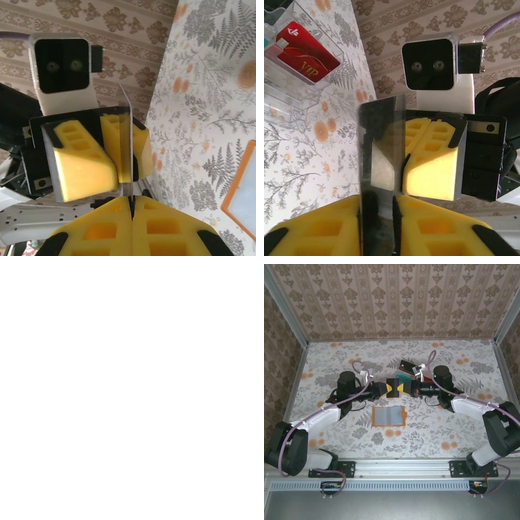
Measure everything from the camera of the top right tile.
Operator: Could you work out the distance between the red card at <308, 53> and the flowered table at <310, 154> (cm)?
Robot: Approximately 16.3 cm
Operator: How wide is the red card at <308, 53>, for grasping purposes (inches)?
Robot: Approximately 1.9 in
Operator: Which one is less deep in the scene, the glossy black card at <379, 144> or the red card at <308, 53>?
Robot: The glossy black card
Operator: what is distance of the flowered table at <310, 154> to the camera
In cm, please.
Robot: Approximately 34.4 cm
